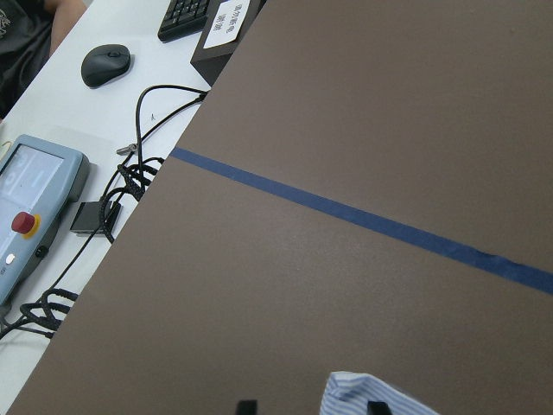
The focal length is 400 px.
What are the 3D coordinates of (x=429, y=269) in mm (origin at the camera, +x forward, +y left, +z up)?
(217, -82, -34)

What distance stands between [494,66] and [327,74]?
0.12 m

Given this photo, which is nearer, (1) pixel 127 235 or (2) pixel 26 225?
(1) pixel 127 235

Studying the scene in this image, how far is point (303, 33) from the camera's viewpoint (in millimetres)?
357

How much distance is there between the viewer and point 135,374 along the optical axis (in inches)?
10.78

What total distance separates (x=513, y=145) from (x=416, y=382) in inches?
5.55

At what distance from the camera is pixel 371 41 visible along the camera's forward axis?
31.4cm

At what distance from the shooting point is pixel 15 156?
0.67 m

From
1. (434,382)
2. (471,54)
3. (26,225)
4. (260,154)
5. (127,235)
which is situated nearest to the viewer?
(434,382)

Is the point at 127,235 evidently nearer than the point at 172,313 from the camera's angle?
No

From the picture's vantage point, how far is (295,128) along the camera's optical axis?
309 millimetres

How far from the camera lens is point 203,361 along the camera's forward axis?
0.835ft

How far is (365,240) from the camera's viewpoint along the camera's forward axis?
241 millimetres

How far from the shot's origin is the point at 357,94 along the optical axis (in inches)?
11.66

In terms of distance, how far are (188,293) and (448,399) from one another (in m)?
0.18

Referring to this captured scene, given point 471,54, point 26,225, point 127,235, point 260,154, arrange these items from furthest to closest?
1. point 26,225
2. point 127,235
3. point 260,154
4. point 471,54

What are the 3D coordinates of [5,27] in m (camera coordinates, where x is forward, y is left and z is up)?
(1.044, 0.716, 0.471)

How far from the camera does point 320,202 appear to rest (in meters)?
0.27

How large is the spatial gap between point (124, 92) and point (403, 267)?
59.3 cm

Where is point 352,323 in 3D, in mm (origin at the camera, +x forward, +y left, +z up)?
(223, -42, -65)

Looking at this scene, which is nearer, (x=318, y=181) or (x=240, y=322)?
(x=240, y=322)

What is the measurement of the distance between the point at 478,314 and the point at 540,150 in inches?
3.85

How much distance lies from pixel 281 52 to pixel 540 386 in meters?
0.31
